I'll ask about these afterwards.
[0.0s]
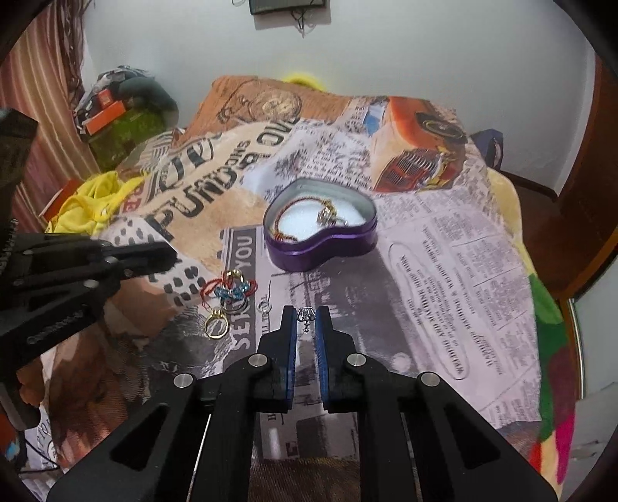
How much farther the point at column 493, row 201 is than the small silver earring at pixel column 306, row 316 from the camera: 0.113m.
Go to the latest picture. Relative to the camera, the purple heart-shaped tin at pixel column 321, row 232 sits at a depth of 0.186m.
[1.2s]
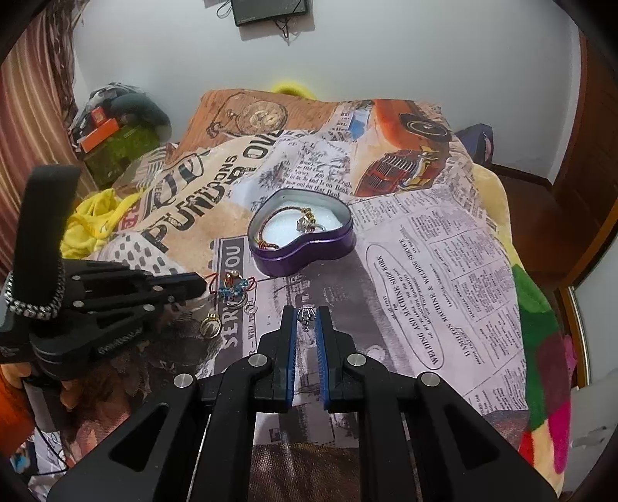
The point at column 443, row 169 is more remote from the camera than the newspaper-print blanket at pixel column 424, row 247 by 0.112m.
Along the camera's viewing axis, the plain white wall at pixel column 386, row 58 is 0.888m out.
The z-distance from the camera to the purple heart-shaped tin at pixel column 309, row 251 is 0.216m.
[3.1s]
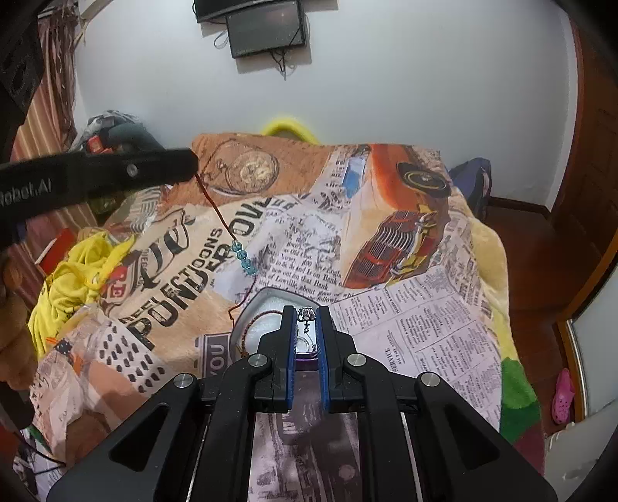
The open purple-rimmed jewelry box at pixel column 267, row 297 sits 0.250m from the camera.
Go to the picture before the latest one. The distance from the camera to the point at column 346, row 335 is 0.095m.
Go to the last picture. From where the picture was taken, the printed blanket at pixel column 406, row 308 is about 0.236m away.
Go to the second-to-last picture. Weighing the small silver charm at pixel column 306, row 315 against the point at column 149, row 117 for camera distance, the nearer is the small silver charm at pixel column 306, row 315.
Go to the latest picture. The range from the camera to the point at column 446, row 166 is 1.199m.
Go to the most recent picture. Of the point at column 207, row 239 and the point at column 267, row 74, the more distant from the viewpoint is the point at column 267, row 74.
